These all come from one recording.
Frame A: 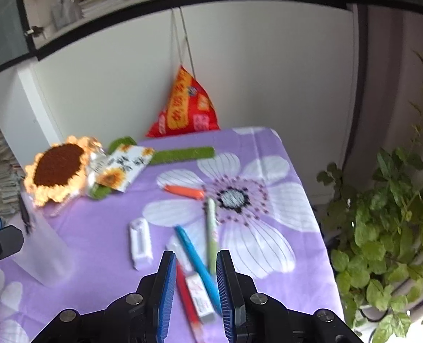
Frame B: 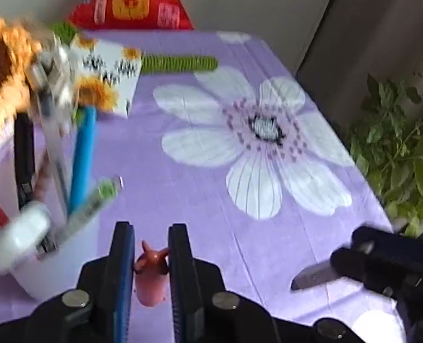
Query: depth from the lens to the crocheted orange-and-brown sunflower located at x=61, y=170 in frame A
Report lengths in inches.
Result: 14.1 inches.
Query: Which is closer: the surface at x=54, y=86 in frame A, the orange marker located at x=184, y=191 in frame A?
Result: The orange marker located at x=184, y=191 in frame A.
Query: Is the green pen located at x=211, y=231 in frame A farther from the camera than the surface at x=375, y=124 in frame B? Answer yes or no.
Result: No.
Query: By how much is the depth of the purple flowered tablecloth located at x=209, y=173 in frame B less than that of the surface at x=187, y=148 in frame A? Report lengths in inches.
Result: 2.5 inches.
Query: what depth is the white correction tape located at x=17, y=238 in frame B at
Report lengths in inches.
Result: 5.1 inches.
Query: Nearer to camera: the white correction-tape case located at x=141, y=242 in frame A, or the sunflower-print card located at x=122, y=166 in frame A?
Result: The white correction-tape case.
